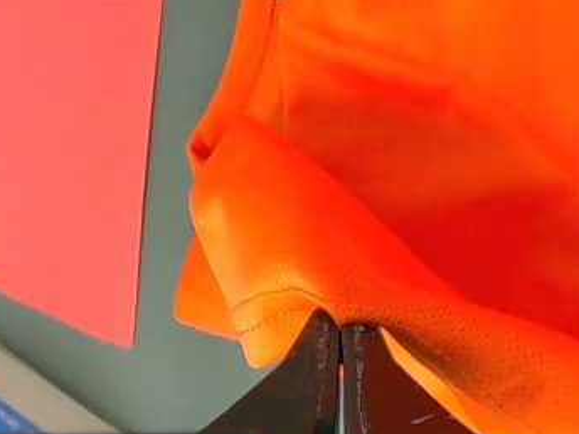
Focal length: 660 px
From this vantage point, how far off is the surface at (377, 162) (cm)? About 22.9 cm from the camera.
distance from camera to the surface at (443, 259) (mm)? Looks like 224 mm.
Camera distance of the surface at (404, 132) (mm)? The depth is 226 mm.
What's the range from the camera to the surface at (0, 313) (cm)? Its depth is about 37.1 cm.
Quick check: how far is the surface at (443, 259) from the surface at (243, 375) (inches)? Close to 4.7 in.
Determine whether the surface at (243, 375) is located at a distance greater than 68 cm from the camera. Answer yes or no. No
